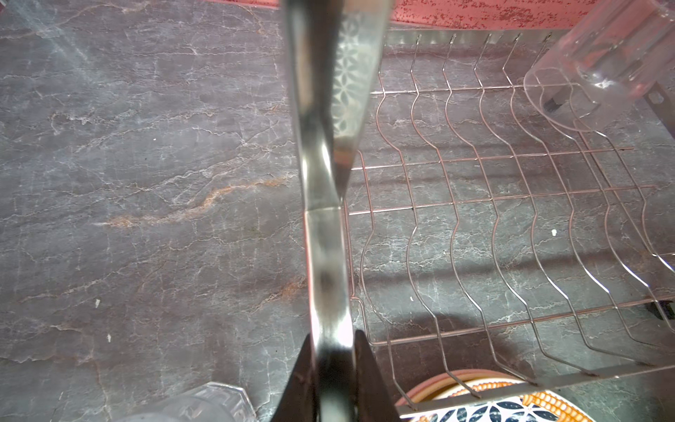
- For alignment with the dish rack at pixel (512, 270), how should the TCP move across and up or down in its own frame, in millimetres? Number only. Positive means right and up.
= [174, -64]
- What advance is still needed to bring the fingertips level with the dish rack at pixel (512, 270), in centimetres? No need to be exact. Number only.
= 12
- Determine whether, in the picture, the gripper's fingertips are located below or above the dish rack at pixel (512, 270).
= below
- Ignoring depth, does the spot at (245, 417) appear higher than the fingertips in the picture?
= no
